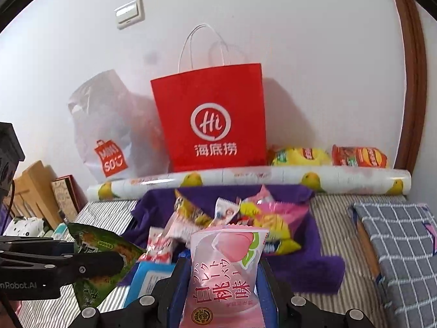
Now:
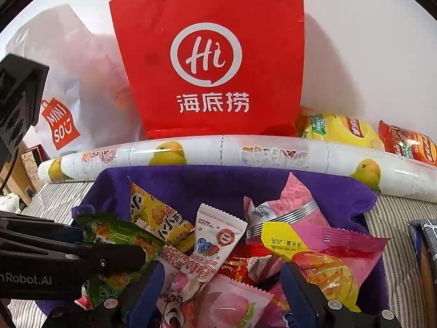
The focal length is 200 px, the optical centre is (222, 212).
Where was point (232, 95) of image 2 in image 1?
[227, 145]
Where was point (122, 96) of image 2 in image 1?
[156, 141]
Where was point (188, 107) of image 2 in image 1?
[201, 152]
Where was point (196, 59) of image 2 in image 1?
[205, 124]
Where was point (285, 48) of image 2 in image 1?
[254, 114]
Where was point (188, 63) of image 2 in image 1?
[201, 127]
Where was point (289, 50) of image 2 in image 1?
[256, 116]
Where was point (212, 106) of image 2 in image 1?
[216, 151]
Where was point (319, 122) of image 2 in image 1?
[282, 154]
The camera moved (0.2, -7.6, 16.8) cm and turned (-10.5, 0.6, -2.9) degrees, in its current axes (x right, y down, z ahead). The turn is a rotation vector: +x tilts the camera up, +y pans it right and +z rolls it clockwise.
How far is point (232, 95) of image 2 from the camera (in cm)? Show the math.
In image 1: (227, 145)
Lens distortion: too large to triangulate
Depth by eye ≈ 21.3 cm
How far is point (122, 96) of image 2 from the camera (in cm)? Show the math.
In image 1: (156, 141)
Lens distortion: too large to triangulate
Depth by eye ≈ 25.0 cm
